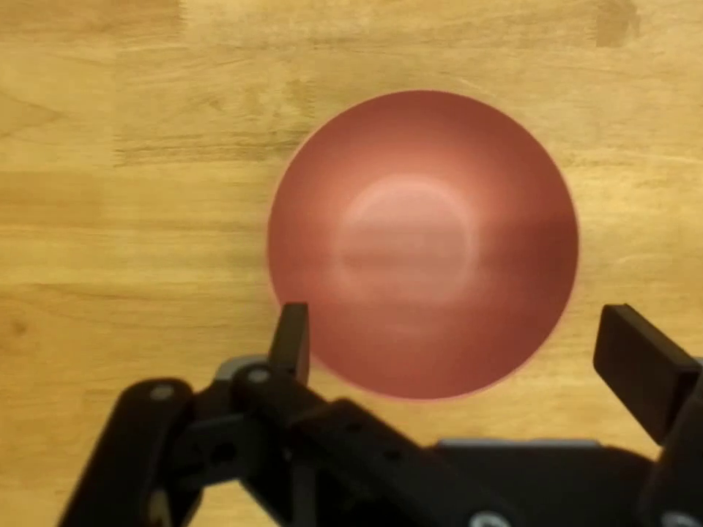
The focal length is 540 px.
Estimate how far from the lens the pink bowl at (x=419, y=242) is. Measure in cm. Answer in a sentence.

The pink bowl at (x=419, y=242) sits 36.6 cm from the camera.

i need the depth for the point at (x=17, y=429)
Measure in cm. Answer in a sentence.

The distance from the camera to the point at (x=17, y=429) is 38.9 cm.

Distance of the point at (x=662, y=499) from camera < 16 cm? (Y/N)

Y

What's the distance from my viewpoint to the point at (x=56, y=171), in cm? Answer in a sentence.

The z-distance from the camera to the point at (x=56, y=171) is 36.7 cm.

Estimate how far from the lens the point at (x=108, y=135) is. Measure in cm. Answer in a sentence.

From where the picture was taken, the point at (x=108, y=135) is about 36.4 cm away.

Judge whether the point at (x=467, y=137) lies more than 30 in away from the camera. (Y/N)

N

